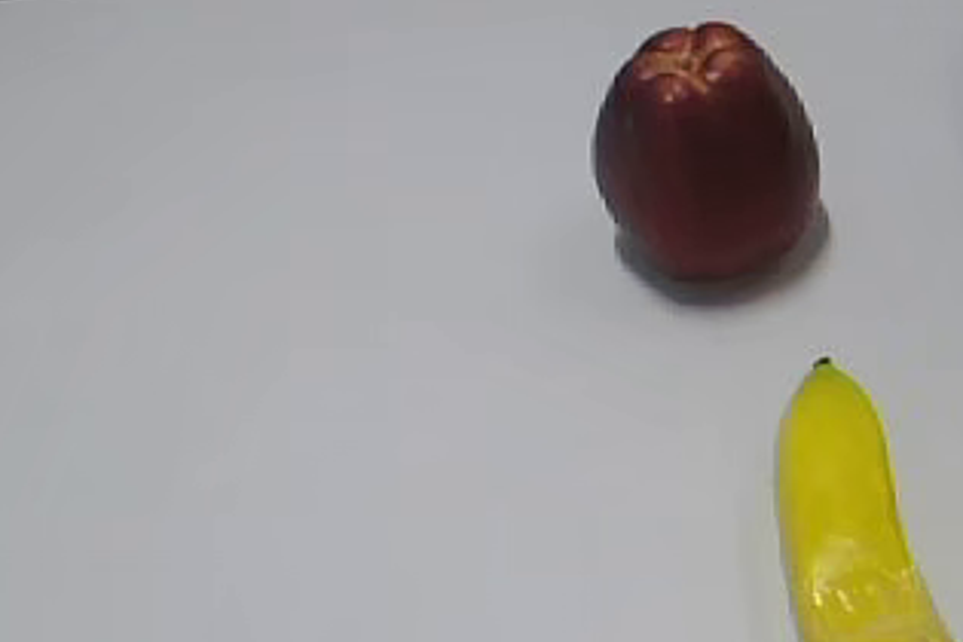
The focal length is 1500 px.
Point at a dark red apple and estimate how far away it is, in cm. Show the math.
Location: (704, 148)
Edge pixels: (647, 42), (760, 266)
Size in the image = sqrt((760 - 647)^2 + (266 - 42)^2) = 251 px
Actual size: about 8.4 cm
Depth = focal length * actual size / size in the image = 1500 * 8.4 / 251 = 50.2 cm
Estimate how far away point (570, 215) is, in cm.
55.7
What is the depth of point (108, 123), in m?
0.617
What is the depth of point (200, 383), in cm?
51.2
